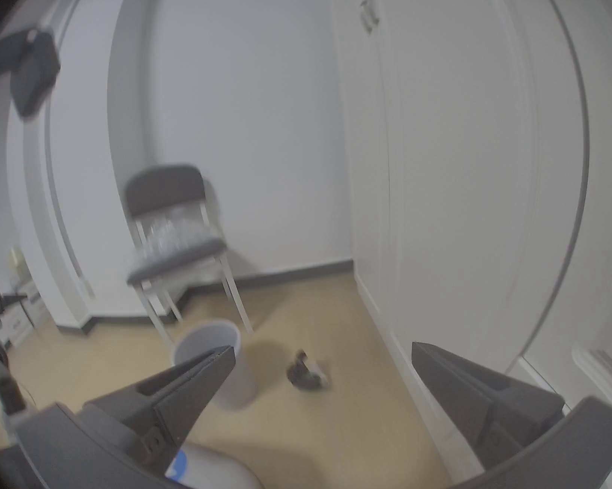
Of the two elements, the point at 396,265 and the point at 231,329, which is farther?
the point at 231,329

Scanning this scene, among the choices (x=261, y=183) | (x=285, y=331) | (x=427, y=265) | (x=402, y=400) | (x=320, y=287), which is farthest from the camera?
(x=320, y=287)

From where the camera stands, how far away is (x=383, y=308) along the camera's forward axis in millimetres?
618

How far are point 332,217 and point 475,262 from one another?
2.922ft

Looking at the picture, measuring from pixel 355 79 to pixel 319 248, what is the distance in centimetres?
86.1

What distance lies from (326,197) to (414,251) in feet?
2.377

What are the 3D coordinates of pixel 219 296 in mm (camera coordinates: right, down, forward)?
(-560, 329, 1167)

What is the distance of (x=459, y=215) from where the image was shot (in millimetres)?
238

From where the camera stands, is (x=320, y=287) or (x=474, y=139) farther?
(x=320, y=287)

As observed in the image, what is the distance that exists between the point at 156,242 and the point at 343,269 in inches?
39.22

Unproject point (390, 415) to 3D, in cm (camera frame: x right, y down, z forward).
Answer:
(24.2, 50.9, 41.9)

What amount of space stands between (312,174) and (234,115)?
0.516 meters

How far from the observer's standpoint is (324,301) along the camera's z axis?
1.001m

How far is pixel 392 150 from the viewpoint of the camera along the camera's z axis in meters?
0.395

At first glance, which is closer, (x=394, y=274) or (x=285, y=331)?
(x=394, y=274)

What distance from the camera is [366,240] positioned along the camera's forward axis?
27.80 inches

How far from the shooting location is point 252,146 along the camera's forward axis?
3.028ft

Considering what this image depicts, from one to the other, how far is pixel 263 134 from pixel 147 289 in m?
0.858

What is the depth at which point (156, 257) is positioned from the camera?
2.000 feet

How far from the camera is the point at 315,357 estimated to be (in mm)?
683

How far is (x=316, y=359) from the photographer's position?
0.671 metres

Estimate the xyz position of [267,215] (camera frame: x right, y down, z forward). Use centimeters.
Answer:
(-21.5, -15.8, 105.8)

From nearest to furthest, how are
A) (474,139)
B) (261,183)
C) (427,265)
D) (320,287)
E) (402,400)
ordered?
(474,139) → (427,265) → (402,400) → (261,183) → (320,287)
